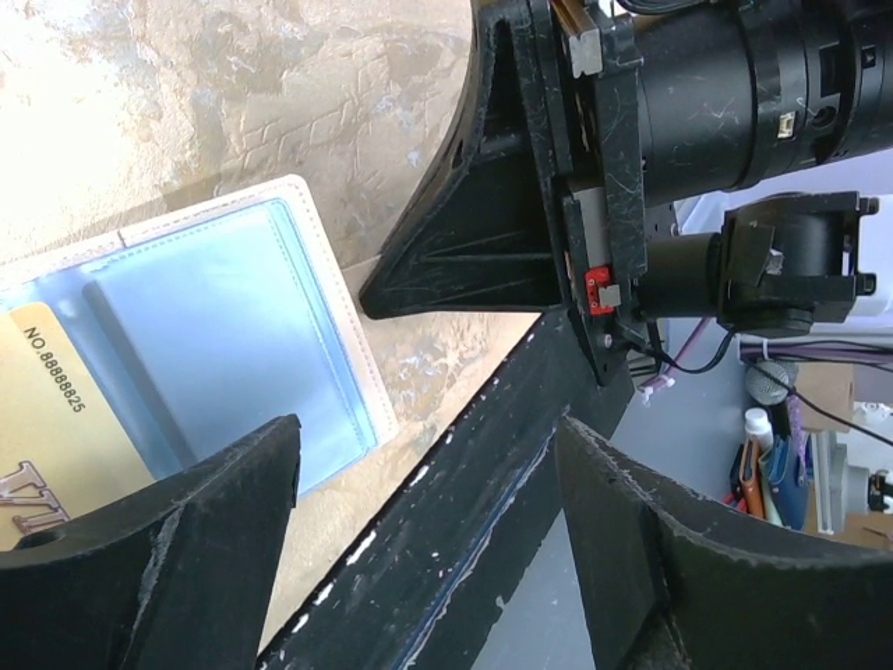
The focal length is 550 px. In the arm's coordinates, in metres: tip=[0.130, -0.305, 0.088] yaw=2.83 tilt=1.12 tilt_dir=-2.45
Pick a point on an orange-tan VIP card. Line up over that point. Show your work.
Orange-tan VIP card: pixel (70, 459)
Where the gripper would land: (290, 410)
Gap right in the picture ≈ -0.067 m
Gap up in the picture ≈ -0.009 m
Picture right, in the arm's axes = (cos(yaw), sin(yaw)) = (cos(2.83), sin(2.83)) = (-0.952, 0.307)
Picture up, in the arm's axes = (-sin(yaw), cos(yaw)) = (-0.307, -0.952)
Move = gap right * picture right + gap up * picture up = -0.067 * (-0.952, 0.307) + (-0.009) * (-0.307, -0.952) = (0.067, -0.012) m
Goal = tip + move = (0.130, -0.305) + (0.067, -0.012) = (0.197, -0.317) m
Length of the move = sqrt(0.067^2 + (-0.012)^2) = 0.068 m
Lined up before the move (within 0.02 m)? 0.068 >= 0.02, so no
